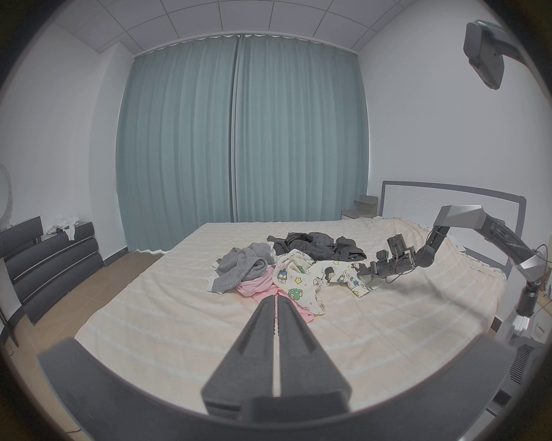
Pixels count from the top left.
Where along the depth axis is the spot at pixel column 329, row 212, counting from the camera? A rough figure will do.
1.8 metres
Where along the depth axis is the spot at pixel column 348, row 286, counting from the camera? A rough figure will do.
0.5 metres
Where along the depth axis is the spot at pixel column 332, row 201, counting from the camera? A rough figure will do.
1.8 metres
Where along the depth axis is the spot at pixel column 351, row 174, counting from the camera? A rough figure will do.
1.8 metres
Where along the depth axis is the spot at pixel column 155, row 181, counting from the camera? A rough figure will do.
1.4 metres
